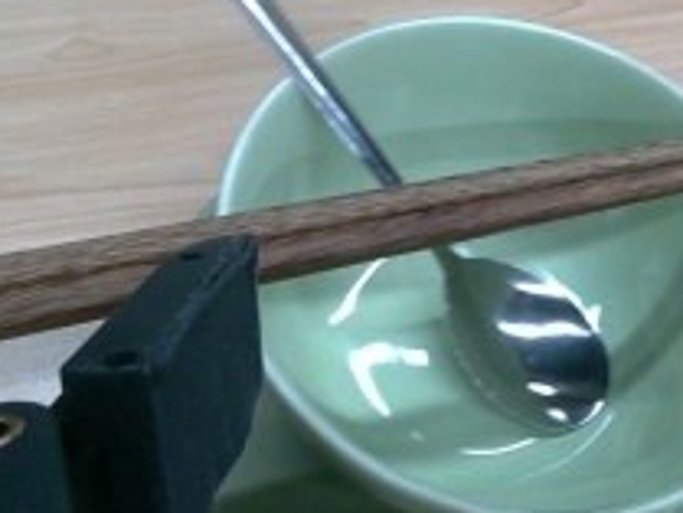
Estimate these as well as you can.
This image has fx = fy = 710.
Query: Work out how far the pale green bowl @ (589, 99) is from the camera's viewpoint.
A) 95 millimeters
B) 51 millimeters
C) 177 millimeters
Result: C) 177 millimeters
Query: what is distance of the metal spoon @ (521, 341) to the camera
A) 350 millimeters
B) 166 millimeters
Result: B) 166 millimeters
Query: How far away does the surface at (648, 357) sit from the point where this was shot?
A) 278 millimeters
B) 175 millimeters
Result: B) 175 millimeters
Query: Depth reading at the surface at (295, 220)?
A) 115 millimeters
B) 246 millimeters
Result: A) 115 millimeters
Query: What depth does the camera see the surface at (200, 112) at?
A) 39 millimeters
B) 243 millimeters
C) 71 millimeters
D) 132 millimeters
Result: B) 243 millimeters
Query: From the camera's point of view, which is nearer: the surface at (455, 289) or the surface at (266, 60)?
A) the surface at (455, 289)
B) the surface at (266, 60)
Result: A) the surface at (455, 289)
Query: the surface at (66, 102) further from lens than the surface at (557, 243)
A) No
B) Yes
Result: B) Yes
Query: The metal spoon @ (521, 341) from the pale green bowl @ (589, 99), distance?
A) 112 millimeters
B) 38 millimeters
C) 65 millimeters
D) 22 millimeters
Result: C) 65 millimeters
